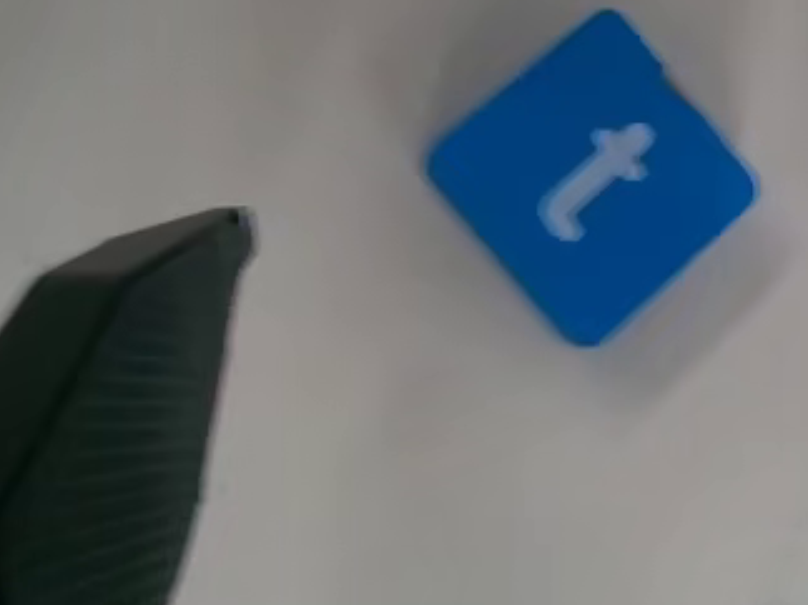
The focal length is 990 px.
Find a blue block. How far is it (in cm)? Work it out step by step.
Location: (595, 182)
Edges: (513, 81), (673, 274)
Apparent size = √((673 − 513)² + (274 − 81)²) = 251 px
Physical size ≈ 3.3 cm
Depth = focal length × physical size ÷ apparent size = 990 × 3.3 ÷ 251 = 13.0 cm
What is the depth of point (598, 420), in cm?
14.4
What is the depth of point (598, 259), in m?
0.130
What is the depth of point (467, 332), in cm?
14.3
